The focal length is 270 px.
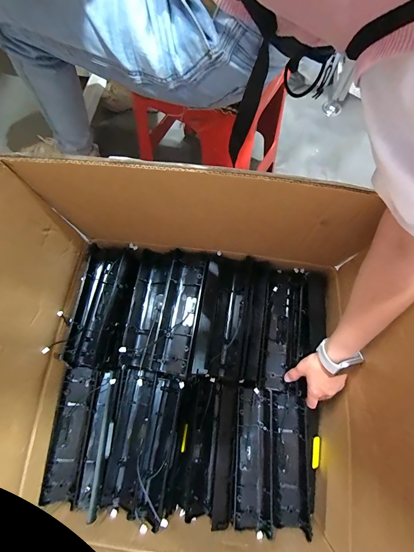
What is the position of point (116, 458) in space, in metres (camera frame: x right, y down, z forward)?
(-0.179, 0.360, 0.531)

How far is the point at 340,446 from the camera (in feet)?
1.62

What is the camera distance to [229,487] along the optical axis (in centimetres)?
52.1

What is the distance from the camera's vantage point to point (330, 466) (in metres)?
0.53

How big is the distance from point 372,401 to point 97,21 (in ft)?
2.21

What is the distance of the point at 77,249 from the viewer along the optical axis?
1.817ft

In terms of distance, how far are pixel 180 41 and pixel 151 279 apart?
41.7 centimetres

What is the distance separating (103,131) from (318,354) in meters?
1.05

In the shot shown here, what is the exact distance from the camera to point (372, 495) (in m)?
0.38

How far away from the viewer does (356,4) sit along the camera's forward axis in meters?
0.16

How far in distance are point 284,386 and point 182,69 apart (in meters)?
0.57

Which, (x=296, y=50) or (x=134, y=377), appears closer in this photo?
(x=296, y=50)

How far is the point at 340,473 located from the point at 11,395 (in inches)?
22.63

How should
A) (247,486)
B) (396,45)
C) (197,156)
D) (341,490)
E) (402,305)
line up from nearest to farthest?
(396,45), (402,305), (341,490), (247,486), (197,156)

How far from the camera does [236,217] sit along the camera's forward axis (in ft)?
1.88

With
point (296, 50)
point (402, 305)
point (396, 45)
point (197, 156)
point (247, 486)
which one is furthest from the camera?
point (197, 156)

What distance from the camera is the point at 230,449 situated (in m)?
0.54

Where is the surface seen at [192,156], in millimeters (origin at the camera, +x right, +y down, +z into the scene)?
(-57, -462, 1041)

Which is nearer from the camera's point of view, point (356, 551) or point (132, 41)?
point (132, 41)

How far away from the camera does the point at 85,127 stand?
0.71 meters

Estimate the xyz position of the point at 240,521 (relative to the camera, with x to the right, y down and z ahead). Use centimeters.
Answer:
(6.3, 46.0, 50.4)

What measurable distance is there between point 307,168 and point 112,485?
1.06 meters

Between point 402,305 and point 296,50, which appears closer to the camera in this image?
point 402,305
